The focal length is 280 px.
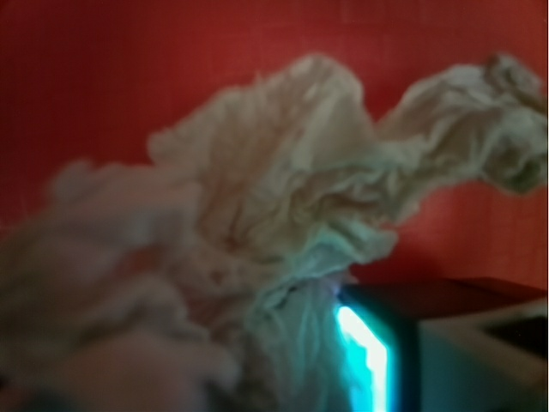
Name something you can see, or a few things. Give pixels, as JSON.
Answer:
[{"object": "paper", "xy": [283, 197]}]

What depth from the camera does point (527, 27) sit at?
5.0 cm

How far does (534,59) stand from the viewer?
0.051 m
